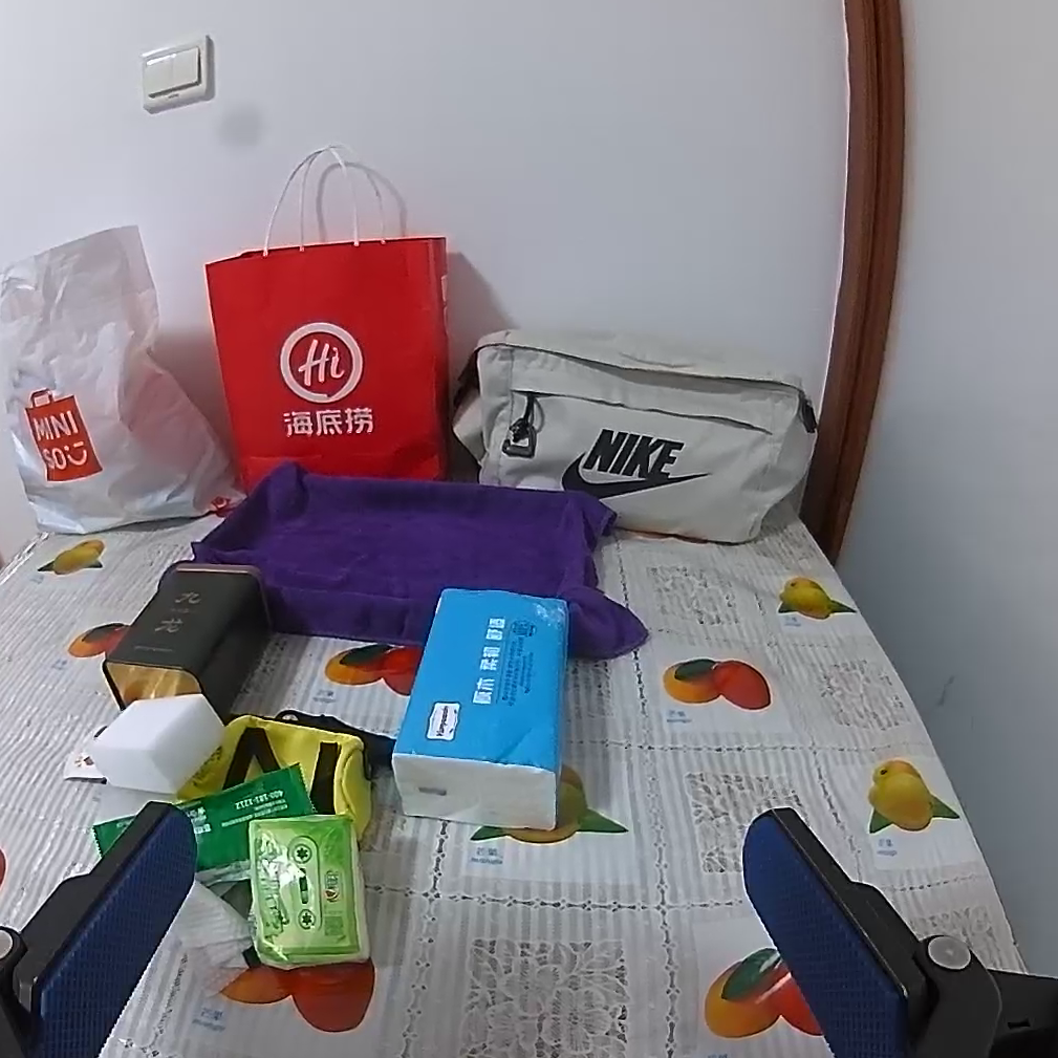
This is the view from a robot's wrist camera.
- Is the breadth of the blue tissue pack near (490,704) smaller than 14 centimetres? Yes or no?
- yes
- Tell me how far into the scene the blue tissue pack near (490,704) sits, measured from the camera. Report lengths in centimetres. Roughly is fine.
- The blue tissue pack near (490,704) sits about 36 centimetres away.
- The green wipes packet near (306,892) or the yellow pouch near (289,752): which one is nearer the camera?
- The green wipes packet sits closer.
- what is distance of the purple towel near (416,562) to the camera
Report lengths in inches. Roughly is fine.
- That's 23 inches.
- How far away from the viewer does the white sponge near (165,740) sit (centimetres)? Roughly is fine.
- Approximately 30 centimetres.
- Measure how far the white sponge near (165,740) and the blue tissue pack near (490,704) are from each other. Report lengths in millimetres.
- Straight line: 176 millimetres.
